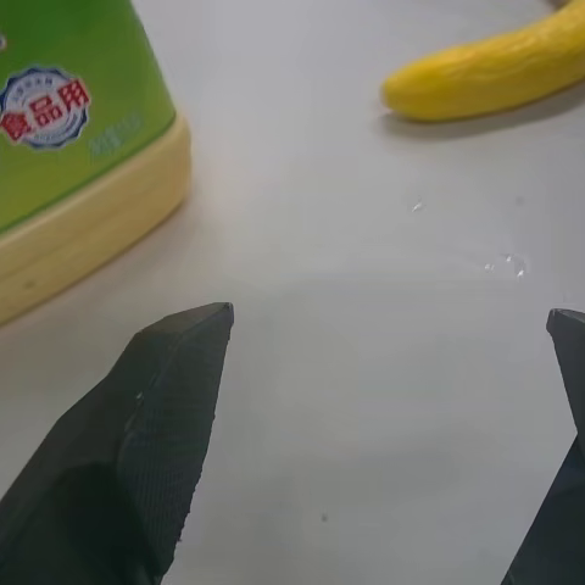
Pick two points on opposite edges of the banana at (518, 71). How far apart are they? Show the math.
Actual span ~ 3.2 cm
Edges: (504, 34), (530, 101)
Span in the image = sqrt((530 - 504)**2 + (101 - 34)**2) = 72 px
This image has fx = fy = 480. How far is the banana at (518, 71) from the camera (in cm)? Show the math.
Depth = focal length * actual span / span in the image = 480 * 3.2 / 72 = 21.3 cm
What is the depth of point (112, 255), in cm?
18.7
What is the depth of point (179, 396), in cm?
7.2
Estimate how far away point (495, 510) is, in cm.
13.9
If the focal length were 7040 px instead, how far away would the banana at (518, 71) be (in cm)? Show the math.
Depth = focal length * actual span / span in the image = 7040 * 3.2 / 72 = 312.9 cm
